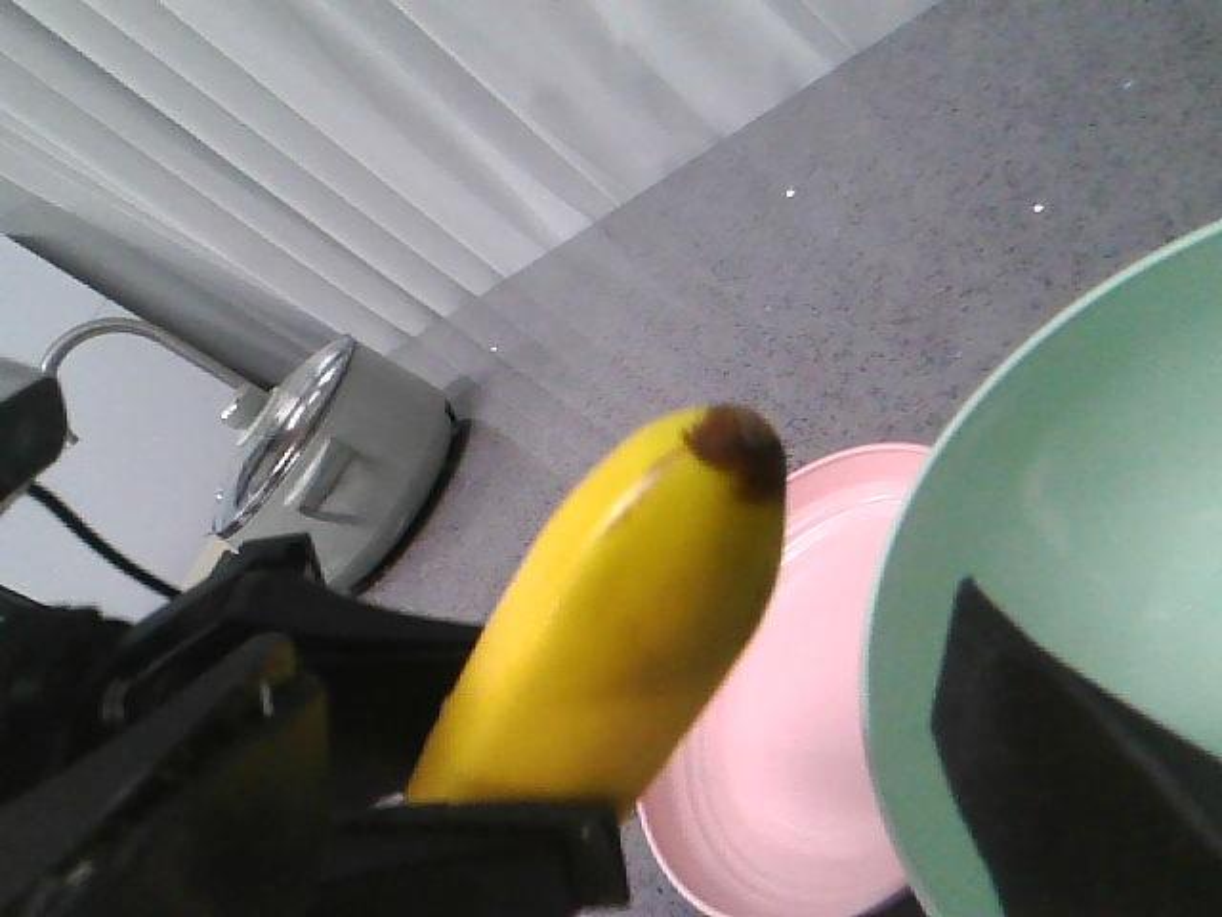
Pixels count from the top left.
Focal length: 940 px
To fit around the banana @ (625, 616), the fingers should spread 33 mm.
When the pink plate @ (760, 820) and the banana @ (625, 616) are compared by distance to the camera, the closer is the banana.
